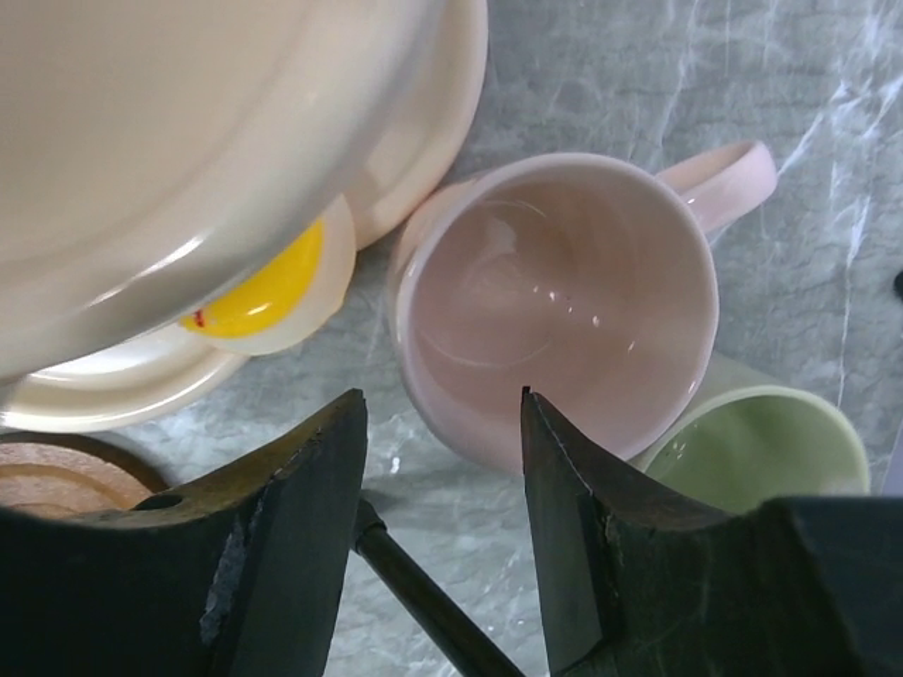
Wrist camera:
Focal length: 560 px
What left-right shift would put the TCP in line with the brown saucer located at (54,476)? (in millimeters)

149 mm left

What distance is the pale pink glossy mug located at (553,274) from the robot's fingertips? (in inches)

Approximately 3.5 in

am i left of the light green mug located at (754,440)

Yes

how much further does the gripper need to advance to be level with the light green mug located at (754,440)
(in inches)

Approximately 1.4 in

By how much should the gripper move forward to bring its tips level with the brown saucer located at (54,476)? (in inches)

Approximately 0.4 in

